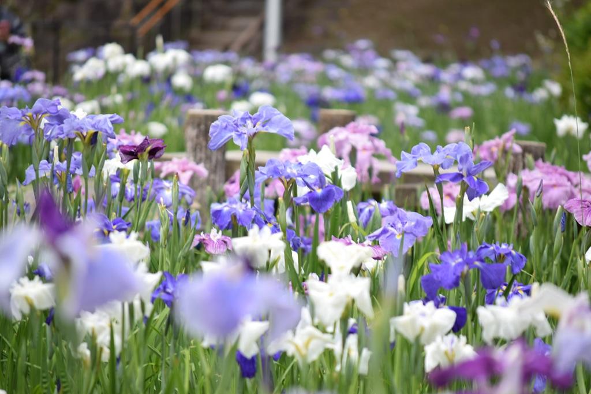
Q1. how wide would u say the wooden log seen at [203, 152] is
(Unit: feet) Just the number.
A1. 0.5

Q2. So which is larger, the purple iris flower seen at [502, 369] or else the out-of-focus flower seen at [232, 302]?
A2. purple iris flower

Q3. Compute the norm of the vector from the wooden log seen at [203, 152] to the purple iris flower seen at [502, 369]. (Unit: feet) Just the number.
A3. 10.0

